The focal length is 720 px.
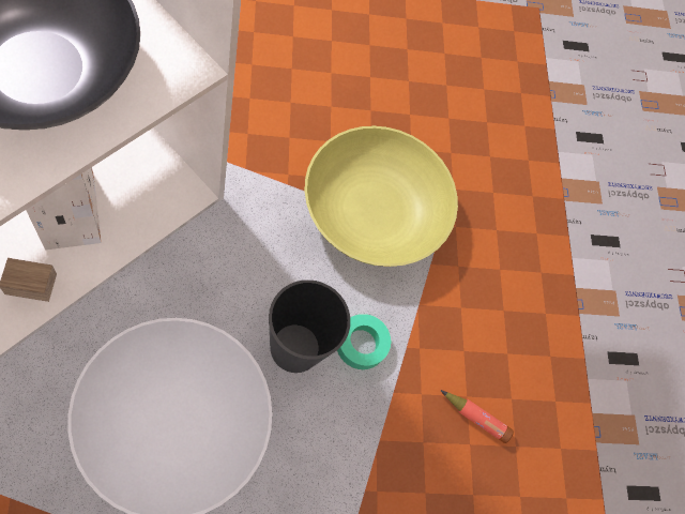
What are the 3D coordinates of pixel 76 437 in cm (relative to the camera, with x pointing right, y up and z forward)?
(-24.6, -16.7, 65.6)

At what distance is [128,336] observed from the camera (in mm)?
700

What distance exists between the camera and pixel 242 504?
2.336 ft

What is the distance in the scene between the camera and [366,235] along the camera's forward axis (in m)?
0.847

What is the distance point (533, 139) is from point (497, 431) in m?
0.388

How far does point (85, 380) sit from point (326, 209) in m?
0.331

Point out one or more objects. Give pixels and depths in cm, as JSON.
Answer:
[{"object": "marker", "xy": [481, 418], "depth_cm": 77.7}, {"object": "bowl", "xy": [169, 418], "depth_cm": 72.6}, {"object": "cup", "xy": [306, 324], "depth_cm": 78.4}]

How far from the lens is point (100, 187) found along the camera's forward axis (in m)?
0.802

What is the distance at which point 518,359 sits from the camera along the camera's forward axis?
32.65 inches

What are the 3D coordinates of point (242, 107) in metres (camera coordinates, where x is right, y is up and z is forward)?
(-0.124, 0.185, 0.887)

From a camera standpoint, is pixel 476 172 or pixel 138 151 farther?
pixel 476 172

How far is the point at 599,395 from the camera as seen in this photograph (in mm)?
1848

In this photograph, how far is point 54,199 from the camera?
26.23 inches

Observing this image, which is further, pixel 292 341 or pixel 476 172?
pixel 476 172

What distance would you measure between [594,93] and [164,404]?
1.876 meters

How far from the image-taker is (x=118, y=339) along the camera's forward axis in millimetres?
693

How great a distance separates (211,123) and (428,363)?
0.350m

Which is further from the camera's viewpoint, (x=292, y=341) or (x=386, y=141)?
(x=386, y=141)
